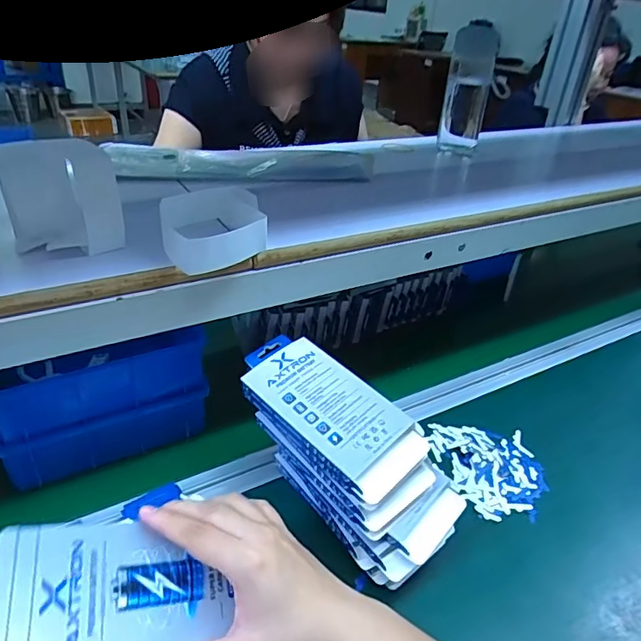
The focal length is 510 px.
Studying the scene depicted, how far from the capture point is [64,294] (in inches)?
14.14

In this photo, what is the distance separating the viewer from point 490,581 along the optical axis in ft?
1.488

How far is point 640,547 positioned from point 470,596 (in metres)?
0.184

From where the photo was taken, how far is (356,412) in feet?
1.416

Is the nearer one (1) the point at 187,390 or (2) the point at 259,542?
(2) the point at 259,542

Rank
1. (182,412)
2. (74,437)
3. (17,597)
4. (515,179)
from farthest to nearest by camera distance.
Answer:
1. (515,179)
2. (182,412)
3. (74,437)
4. (17,597)

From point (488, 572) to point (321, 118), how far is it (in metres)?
0.979

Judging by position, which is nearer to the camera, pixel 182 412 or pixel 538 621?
pixel 538 621

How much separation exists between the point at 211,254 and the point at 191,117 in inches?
27.49

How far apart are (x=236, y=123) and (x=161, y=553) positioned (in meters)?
0.869

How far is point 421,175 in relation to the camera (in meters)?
0.764

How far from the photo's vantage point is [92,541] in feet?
1.058

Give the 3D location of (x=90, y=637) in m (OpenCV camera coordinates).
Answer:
(-0.134, 0.184, 0.299)

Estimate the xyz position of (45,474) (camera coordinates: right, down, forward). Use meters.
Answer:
(-0.258, 0.144, 0.481)

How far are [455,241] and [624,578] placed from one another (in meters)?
0.350

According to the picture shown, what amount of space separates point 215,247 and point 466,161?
0.485 metres

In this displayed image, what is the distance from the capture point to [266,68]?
3.316 ft

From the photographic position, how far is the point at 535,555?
0.479 m

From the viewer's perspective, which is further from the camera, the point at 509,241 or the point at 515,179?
the point at 515,179

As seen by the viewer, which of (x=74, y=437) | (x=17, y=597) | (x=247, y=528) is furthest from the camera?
(x=74, y=437)

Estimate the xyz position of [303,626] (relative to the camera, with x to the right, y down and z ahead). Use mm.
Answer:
(-10, 185, 310)

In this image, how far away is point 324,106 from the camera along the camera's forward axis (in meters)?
1.138

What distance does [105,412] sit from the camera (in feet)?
1.606
